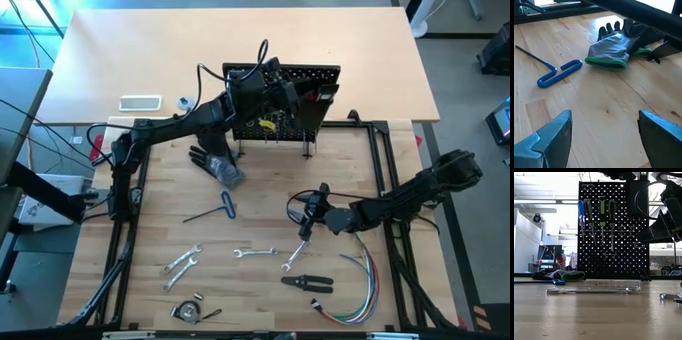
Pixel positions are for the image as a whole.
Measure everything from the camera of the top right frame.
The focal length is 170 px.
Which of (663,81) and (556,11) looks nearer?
(663,81)

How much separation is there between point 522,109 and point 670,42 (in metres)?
0.331

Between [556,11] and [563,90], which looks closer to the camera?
[563,90]

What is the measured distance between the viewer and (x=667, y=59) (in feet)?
1.268

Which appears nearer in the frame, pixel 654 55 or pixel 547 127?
pixel 547 127

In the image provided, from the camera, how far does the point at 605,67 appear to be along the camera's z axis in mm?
335

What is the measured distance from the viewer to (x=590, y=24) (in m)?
0.531

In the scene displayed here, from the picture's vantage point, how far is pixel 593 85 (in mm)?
304

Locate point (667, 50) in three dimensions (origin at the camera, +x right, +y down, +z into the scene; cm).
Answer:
(15.6, -7.6, 38.8)

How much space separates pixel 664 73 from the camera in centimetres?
34.1

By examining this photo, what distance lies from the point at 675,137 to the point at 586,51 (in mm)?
345

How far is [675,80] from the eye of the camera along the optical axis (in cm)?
32.6

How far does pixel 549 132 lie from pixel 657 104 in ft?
0.768

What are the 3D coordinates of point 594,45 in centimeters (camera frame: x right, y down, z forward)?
(-0.8, -7.9, 34.9)

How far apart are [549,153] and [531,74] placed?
0.284 metres

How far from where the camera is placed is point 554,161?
7.0 centimetres

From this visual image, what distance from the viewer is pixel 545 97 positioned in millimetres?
274
